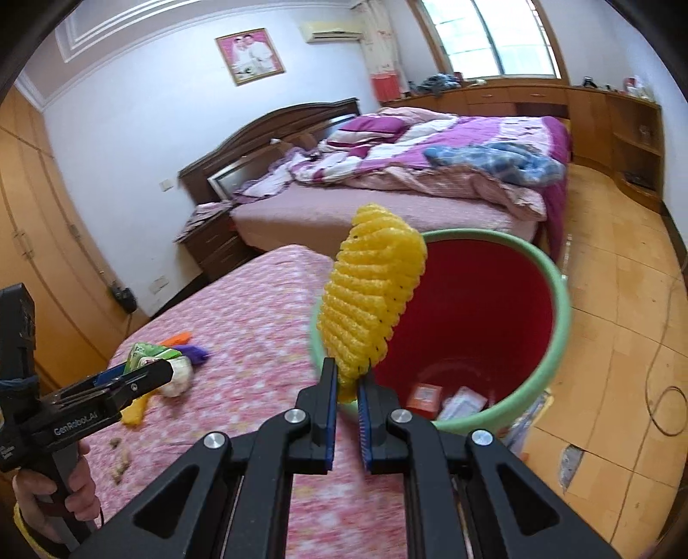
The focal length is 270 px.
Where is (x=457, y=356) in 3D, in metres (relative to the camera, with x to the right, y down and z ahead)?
(0.186, 0.095, 0.401)

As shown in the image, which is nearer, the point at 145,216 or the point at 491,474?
the point at 491,474

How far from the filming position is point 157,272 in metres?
1.799

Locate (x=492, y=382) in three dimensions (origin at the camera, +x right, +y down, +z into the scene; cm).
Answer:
(23.2, 13.1, 35.5)

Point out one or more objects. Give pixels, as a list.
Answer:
- yellow foam net [370,301]

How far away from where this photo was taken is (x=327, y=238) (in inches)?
38.08

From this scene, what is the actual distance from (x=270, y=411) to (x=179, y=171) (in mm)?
2269

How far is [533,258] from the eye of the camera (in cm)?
20.8

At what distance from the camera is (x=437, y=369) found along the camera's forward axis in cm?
40.5

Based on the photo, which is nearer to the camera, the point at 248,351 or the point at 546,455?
the point at 248,351

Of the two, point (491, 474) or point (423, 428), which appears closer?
point (491, 474)

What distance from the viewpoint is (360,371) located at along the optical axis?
105mm

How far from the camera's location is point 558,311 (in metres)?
0.158

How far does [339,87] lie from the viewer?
2.320m

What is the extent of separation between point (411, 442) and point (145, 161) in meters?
2.424

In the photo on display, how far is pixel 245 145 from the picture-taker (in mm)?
1935

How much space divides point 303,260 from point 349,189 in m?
0.719

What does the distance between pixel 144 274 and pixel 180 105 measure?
1.490 m
